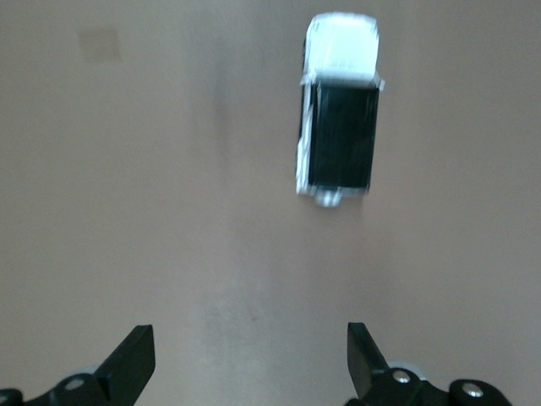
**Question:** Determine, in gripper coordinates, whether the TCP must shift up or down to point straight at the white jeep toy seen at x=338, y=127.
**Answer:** up

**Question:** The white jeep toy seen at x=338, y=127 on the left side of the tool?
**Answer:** no

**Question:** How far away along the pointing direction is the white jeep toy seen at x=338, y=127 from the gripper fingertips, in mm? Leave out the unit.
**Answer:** 61

